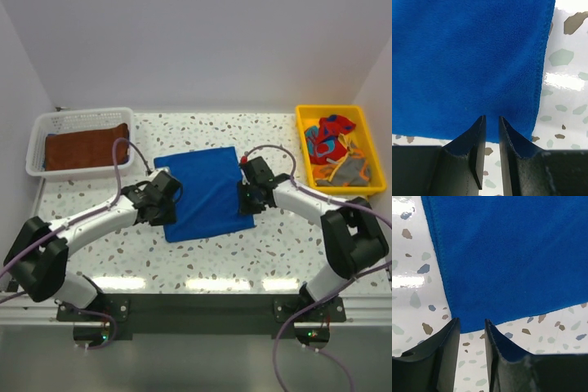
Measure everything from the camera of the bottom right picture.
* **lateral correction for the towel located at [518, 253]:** right
